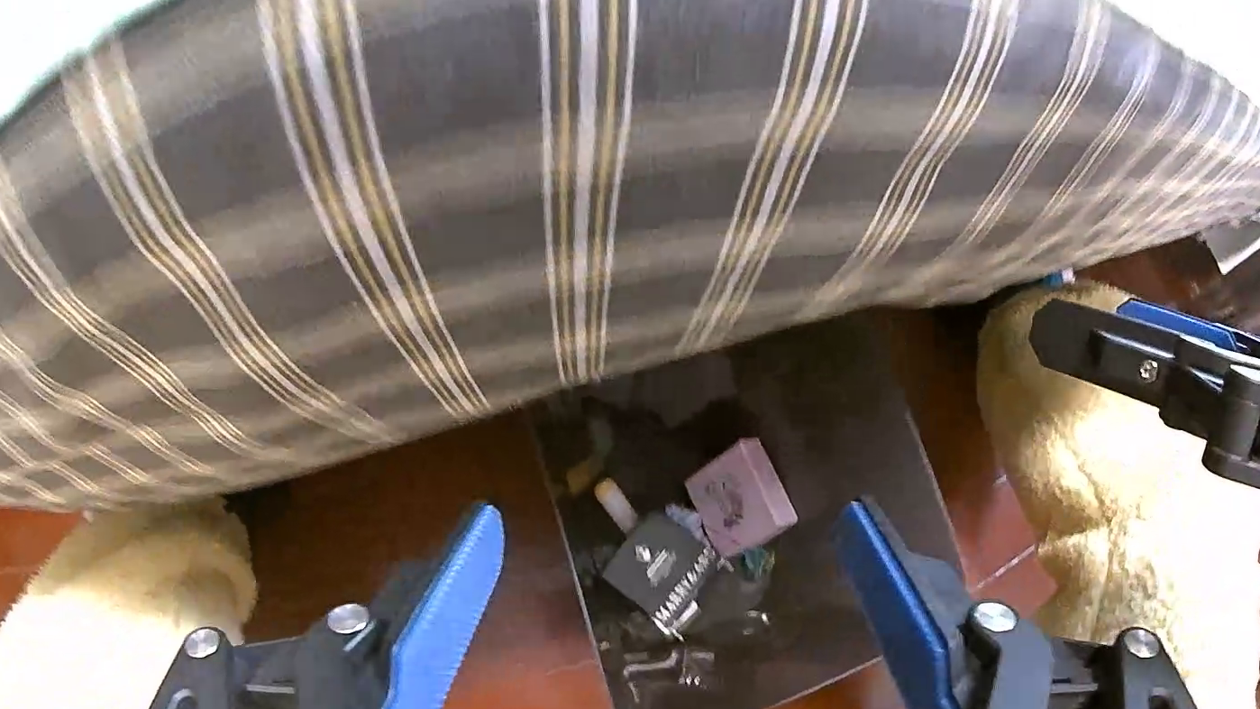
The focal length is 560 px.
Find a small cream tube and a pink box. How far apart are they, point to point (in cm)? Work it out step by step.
Small cream tube: at (614, 504), depth ≈ 41.9 cm
Pink box: at (743, 500), depth ≈ 41.0 cm
Difference across the image ≈ 9.9 cm
Depth difference = 41.9 − 41.0 = 0.9 cm
Straight-line distance = √(difference across the image² + depth difference²) = √(9.9² + 0.9²) = 9.9 cm
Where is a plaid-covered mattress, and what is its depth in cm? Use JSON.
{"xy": [585, 188], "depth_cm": 9.6}
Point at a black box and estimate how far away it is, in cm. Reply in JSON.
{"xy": [661, 563], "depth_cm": 40.0}
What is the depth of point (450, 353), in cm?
13.0
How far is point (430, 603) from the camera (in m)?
0.082
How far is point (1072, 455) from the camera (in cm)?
34.5
